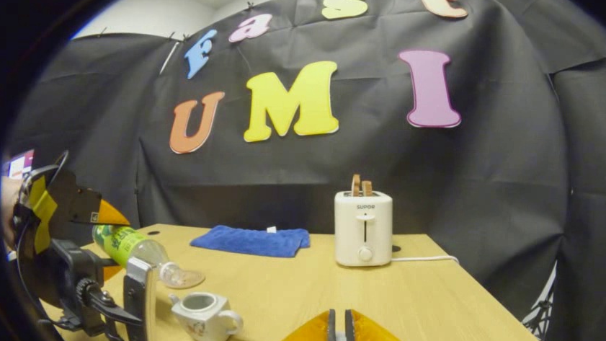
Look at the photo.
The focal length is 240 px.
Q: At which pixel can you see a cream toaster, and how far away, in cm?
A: (363, 228), 46.0 cm
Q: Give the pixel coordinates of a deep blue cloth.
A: (253, 240)
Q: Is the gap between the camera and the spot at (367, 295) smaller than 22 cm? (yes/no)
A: No
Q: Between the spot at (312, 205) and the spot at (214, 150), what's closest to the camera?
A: The spot at (312, 205)
